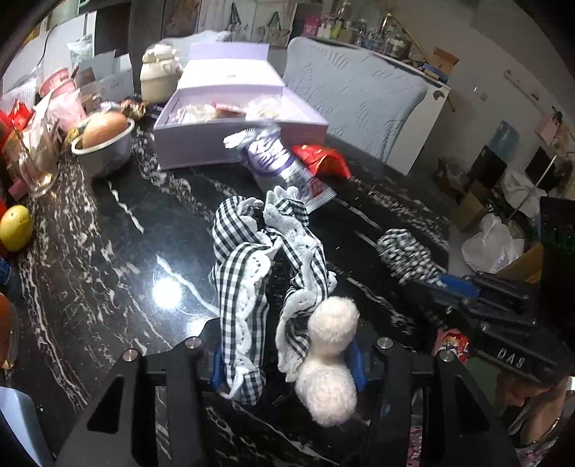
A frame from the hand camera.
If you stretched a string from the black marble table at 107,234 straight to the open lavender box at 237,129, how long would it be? 18.3 centimeters
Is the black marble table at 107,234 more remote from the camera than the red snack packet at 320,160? nope
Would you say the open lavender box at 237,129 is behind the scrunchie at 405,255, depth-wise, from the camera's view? yep
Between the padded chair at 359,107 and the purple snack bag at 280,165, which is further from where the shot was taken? the padded chair
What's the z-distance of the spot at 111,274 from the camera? 14.4 centimeters
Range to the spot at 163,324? 13.2 centimeters
